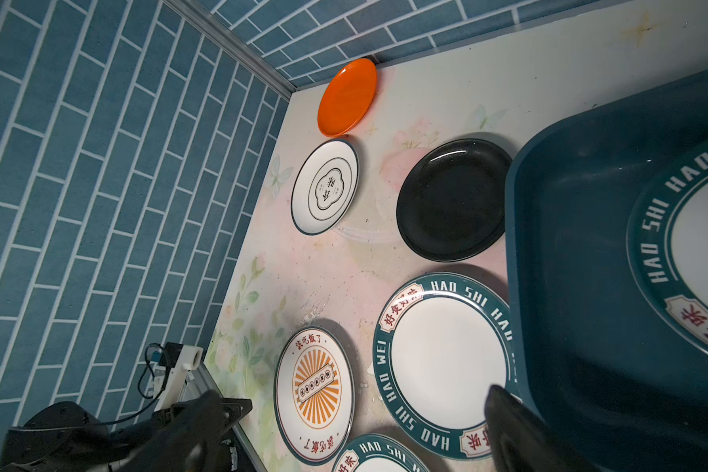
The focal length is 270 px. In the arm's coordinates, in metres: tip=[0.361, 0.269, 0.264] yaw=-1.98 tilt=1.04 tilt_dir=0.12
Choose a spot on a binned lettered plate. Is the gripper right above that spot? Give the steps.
Binned lettered plate: pixel (314, 403)
Spot straight below the gripper: (502, 373)
Error right in the picture ~ -0.278 m
Error up in the picture ~ -0.046 m
Picture right, in the arm's axes = (cos(yaw), sin(yaw)) = (cos(-1.98), sin(-1.98)) = (-0.398, -0.917)
Picture up, in the arm's axes = (-sin(yaw), cos(yaw)) = (0.917, -0.398)
Move = error right * picture right + error up * picture up = -0.278 * (-0.398, -0.917) + (-0.046) * (0.917, -0.398) = (0.068, 0.273) m
Goal = tip + move = (0.361, 0.269) + (0.068, 0.273) = (0.429, 0.542) m
Length of the move = sqrt(0.068**2 + 0.273**2) = 0.281 m
Lined up (within 0.02 m)? 0.281 >= 0.02, so no
